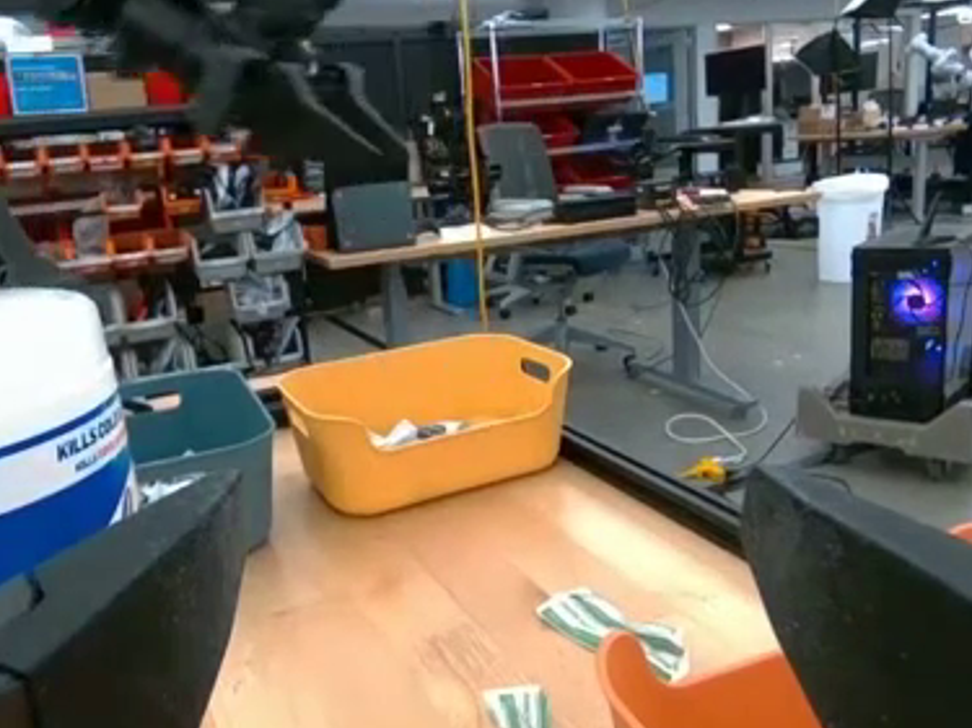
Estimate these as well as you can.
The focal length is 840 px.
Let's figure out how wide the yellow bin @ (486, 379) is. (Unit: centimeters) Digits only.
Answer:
19.5
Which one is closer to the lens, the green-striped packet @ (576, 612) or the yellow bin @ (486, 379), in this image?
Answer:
green-striped packet
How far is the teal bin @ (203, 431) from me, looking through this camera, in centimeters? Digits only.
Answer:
68.0
